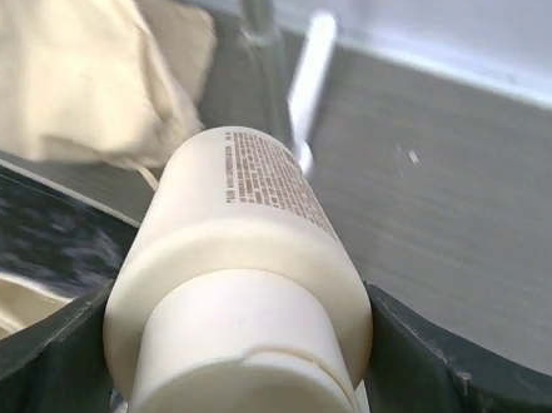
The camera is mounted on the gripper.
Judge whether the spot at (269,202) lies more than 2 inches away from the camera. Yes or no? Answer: yes
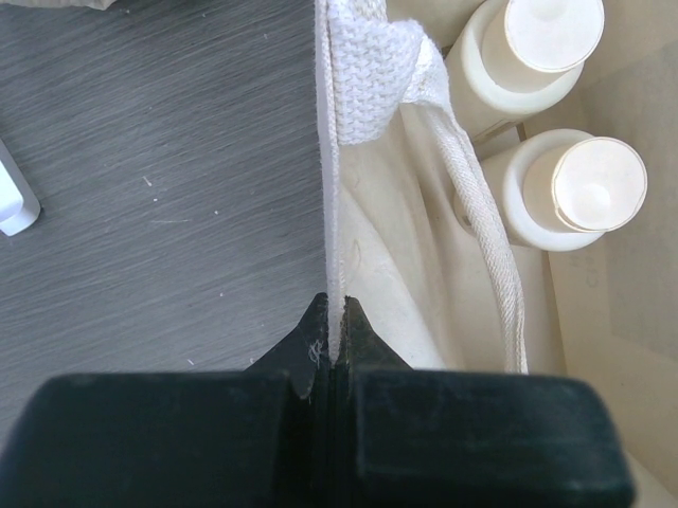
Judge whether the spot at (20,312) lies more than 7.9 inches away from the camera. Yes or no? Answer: yes
